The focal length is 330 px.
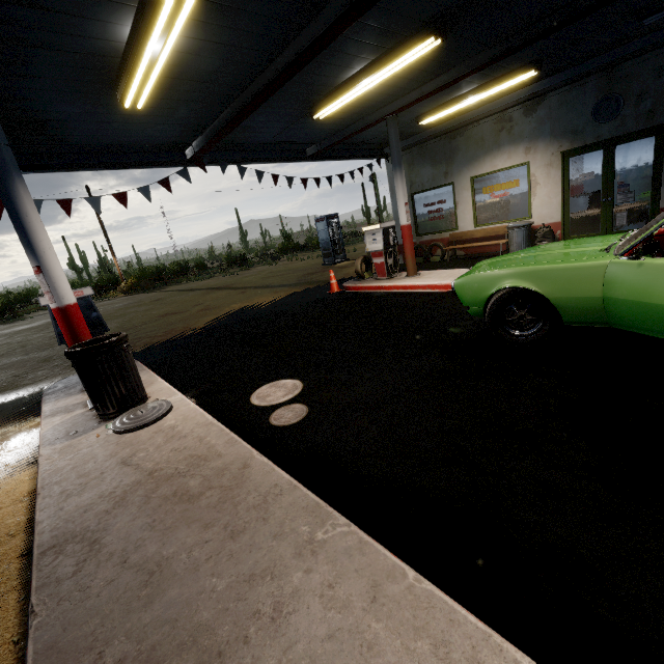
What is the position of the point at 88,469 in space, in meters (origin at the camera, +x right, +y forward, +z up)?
(-2.19, 2.99, -1.24)

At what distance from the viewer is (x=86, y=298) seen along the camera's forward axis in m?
4.88

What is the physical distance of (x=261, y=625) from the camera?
1464mm

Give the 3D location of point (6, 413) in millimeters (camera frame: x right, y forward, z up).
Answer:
(-5503, 5617, -1378)

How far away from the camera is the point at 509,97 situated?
354 inches

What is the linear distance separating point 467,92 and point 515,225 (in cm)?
366

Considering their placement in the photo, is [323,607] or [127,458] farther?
[127,458]

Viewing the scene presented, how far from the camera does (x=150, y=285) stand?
86.3ft

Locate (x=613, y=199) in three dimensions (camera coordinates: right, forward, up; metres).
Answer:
(7.08, 8.34, 3.32)

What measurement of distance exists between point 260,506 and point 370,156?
12.4 m

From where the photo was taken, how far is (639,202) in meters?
8.03

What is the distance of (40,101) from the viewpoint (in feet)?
15.2

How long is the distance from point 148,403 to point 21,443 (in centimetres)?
188

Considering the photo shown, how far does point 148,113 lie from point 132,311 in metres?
11.5

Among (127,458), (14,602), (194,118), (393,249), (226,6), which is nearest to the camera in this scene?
(14,602)

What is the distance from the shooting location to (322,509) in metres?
2.01

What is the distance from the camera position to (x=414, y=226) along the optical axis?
12.7 meters

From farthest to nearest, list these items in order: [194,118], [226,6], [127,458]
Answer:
[194,118], [226,6], [127,458]

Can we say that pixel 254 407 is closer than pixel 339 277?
Yes

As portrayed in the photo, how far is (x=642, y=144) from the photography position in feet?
25.2

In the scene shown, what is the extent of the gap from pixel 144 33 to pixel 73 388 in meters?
5.10

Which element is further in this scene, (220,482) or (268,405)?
(268,405)

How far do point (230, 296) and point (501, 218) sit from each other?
10.8m
